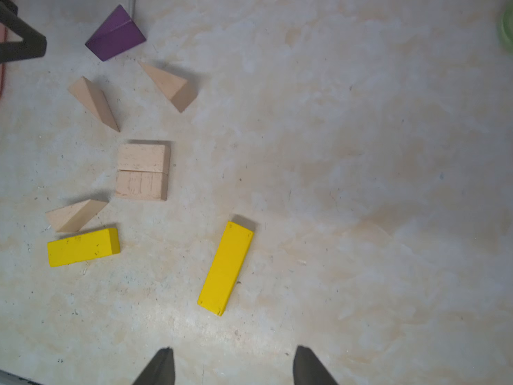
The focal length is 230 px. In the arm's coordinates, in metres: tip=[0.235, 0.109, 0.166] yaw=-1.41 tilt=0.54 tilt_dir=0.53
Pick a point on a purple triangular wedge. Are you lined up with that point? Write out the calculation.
Purple triangular wedge: pixel (116, 34)
Spot straight below the gripper: (268, 272)
Offset right in the image ~ -0.172 m
Offset up in the image ~ 0.249 m
Image right, in the arm's axes = (cos(yaw), sin(yaw)) = (cos(-1.41), sin(-1.41)) = (0.160, -0.987)
Image up, in the arm's axes = (-sin(yaw), cos(yaw)) = (0.987, 0.160)
Move = offset right * image right + offset up * image up = -0.172 * (0.160, -0.987) + 0.249 * (0.987, 0.160) = (0.218, 0.210) m
Target = tip + move = (0.235, 0.109) + (0.218, 0.210) = (0.453, 0.319) m
Length of the move = sqrt(0.218**2 + 0.210**2) = 0.303 m
Lined up (within 0.02 m)? 0.303 >= 0.02, so no
